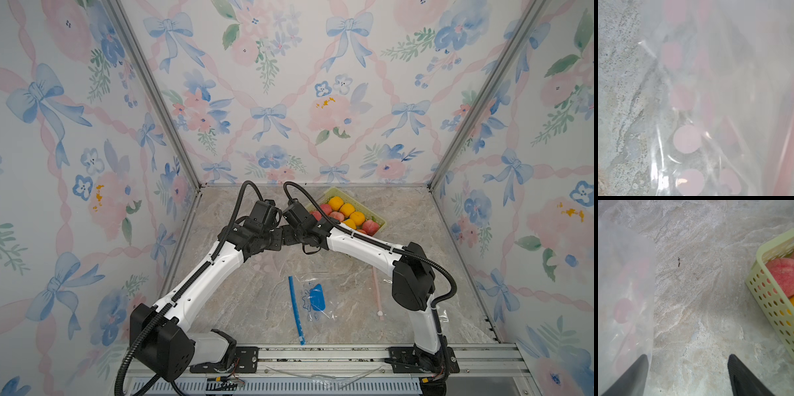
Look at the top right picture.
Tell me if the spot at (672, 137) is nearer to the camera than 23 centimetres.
no

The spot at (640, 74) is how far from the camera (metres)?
0.312 metres

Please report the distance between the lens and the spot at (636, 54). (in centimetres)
31.6 centimetres

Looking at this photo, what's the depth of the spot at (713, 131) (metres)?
0.285 metres

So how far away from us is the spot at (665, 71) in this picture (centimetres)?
30.6 centimetres

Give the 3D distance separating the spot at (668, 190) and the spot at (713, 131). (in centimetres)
7.3 centimetres

